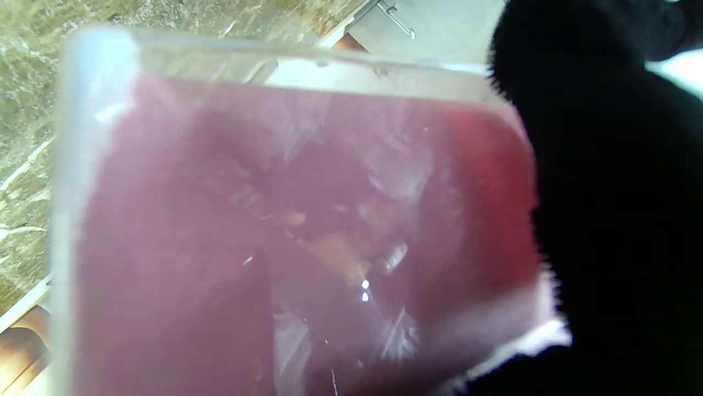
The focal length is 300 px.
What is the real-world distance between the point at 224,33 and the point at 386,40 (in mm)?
599

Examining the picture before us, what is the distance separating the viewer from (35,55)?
0.514 feet

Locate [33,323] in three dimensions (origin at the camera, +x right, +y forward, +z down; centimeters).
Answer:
(-41.6, 39.6, 17.1)

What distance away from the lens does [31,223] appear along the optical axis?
25.8cm

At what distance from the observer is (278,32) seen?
14.73 inches

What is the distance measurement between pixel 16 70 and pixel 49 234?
0.213 meters

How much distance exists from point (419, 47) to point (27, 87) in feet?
2.644

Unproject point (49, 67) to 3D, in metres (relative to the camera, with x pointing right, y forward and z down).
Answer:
(-0.166, 0.167, -0.074)

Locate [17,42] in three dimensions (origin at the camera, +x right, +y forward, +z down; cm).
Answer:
(-16.0, 14.4, -7.6)

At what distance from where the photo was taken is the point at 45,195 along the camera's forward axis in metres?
0.248

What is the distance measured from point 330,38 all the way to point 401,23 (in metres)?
0.315

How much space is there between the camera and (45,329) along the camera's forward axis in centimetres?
40.2

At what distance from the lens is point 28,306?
38.2 cm

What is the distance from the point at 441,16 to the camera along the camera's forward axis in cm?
83.0

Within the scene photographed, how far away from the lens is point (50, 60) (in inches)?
6.51

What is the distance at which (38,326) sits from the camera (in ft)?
1.308

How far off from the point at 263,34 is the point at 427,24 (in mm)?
634
